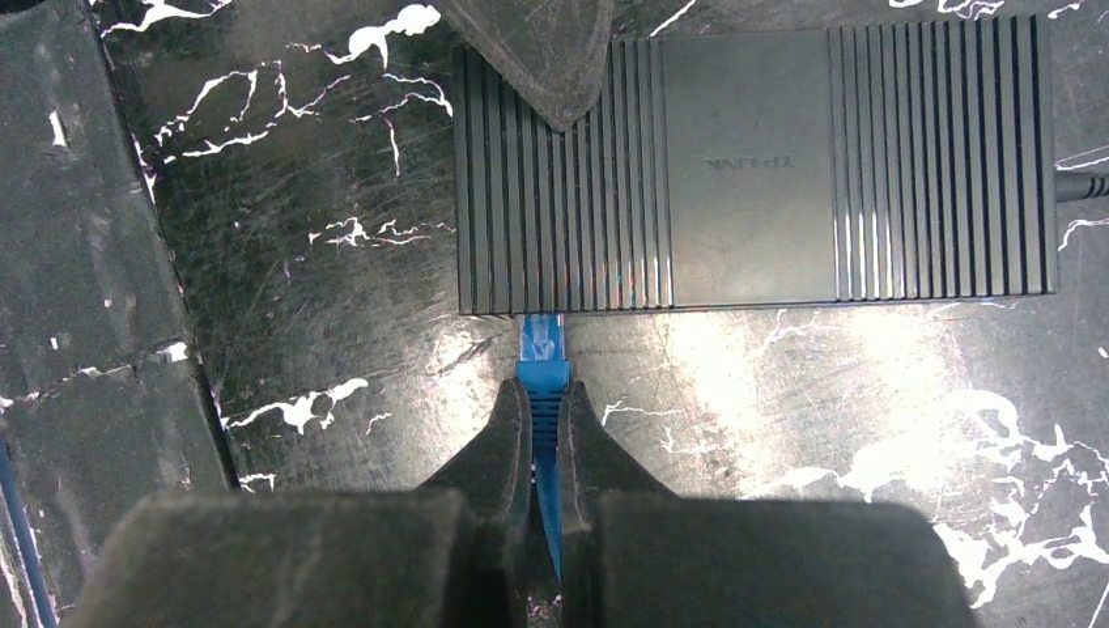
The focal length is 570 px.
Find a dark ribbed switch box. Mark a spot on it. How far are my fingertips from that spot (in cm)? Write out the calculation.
Where the fingertips would meet: at (525, 387), depth ≈ 14.9 cm
Dark ribbed switch box: at (806, 166), depth ≈ 13.2 cm
Ahead = object depth - fingertip depth = 13.2 - 14.9 = -1.7 cm
Right of the fingertips ≈ 6.6 cm
Down from the fingertips ≈ -5.3 cm
Distance = √(ahead² + right² + down²) = √((-1.7)² + 6.6² + (-5.3)²) = 8.6 cm
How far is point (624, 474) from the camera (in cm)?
8.5
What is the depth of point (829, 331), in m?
0.158
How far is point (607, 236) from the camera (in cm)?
13.3
